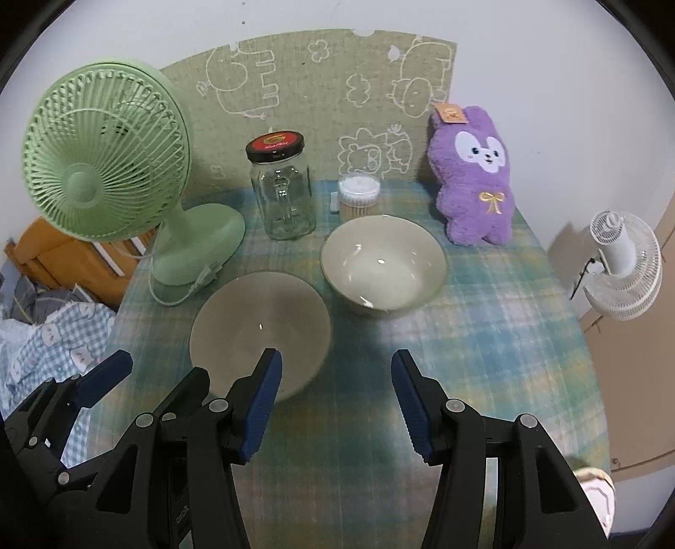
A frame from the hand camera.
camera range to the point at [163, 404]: 9 cm.
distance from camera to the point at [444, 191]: 33 cm.
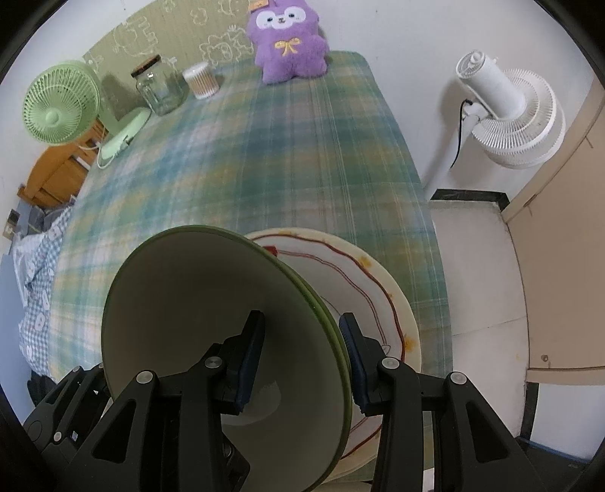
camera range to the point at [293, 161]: 26 cm.
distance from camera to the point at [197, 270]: 11 cm.
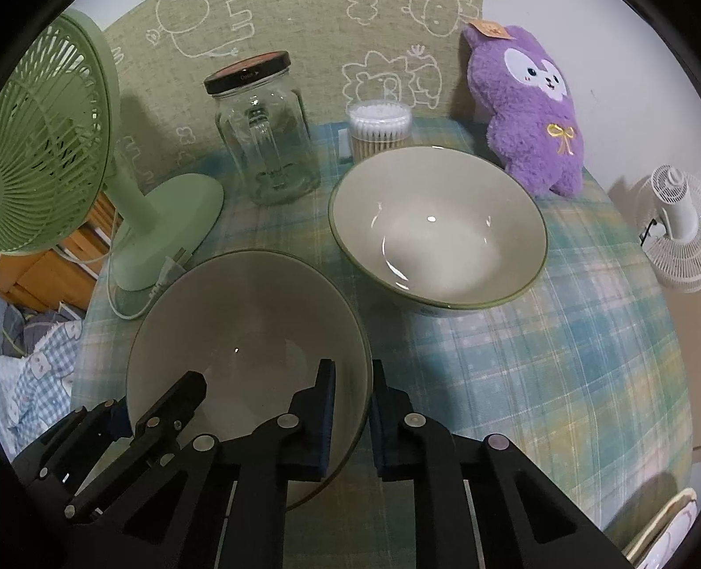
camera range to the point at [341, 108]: 29 cm.
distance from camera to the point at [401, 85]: 27 cm.
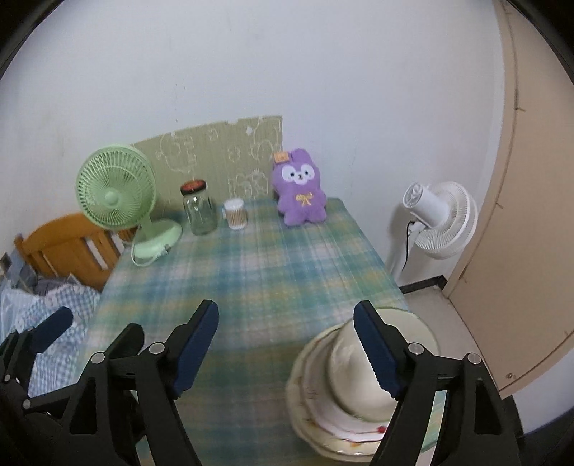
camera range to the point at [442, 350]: 89 cm.
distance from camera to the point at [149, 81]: 40 cm.
